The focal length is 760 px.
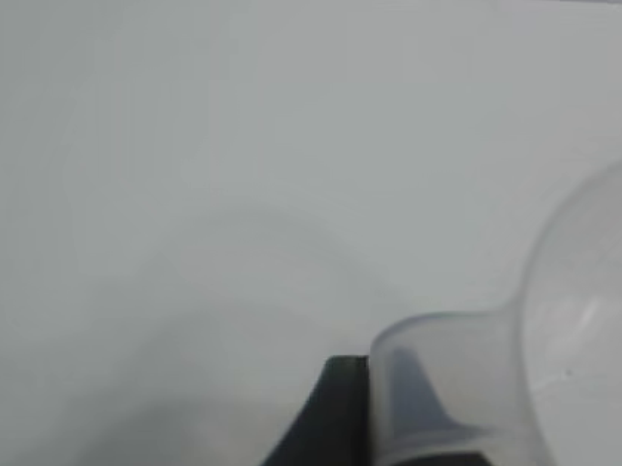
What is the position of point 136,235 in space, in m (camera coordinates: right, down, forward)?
(-0.059, 0.001, 0.267)

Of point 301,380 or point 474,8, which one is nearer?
point 301,380

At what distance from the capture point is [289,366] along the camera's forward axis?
8.84 inches

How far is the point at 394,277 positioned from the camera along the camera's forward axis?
0.248 meters

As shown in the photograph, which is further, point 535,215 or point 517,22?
point 517,22

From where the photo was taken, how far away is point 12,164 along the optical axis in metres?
0.299

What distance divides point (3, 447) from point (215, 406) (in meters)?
0.057

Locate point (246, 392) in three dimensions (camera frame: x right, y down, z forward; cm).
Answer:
(-1.8, 4.5, 21.9)

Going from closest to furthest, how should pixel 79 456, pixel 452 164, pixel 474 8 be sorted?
1. pixel 79 456
2. pixel 452 164
3. pixel 474 8

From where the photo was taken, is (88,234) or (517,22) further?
(517,22)

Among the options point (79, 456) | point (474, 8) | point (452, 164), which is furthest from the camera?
point (474, 8)

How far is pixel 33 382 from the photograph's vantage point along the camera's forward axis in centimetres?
22.6

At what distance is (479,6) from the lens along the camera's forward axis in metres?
0.380

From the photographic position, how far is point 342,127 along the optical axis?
0.309 metres

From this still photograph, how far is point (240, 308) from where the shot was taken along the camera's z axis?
0.791 feet

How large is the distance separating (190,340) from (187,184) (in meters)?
0.074

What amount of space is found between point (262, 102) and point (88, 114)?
0.070 metres

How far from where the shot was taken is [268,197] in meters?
0.279

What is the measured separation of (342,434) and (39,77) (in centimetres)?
29.0

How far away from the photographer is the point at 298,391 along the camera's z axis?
0.718 ft

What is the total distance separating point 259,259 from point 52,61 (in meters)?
0.159

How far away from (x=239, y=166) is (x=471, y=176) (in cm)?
8.8

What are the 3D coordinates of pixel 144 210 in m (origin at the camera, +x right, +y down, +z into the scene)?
(-0.058, -0.008, 0.276)
